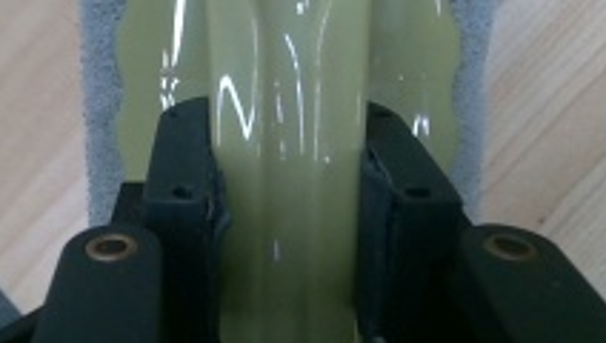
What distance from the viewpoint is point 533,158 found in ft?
0.72

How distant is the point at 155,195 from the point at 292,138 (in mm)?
21

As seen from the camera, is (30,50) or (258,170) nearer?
(258,170)

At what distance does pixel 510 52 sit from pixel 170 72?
0.500 ft

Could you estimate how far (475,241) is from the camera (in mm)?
78

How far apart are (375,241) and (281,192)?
0.01 m

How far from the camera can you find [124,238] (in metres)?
0.07

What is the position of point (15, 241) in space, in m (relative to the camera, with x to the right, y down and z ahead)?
(-0.118, 0.029, 0.244)

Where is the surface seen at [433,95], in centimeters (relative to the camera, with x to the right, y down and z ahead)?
(2.1, -1.3, 10.7)

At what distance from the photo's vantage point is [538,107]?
8.65 inches

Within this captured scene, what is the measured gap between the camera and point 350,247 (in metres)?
0.09

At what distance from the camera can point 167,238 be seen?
7.5cm

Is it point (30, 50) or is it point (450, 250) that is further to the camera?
point (30, 50)

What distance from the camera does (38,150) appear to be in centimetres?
24.0

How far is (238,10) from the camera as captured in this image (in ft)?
0.27

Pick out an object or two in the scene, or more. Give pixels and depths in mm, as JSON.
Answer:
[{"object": "scrubber", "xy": [292, 58], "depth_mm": 83}]

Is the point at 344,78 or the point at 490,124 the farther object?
the point at 490,124

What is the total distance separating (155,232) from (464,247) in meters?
0.04
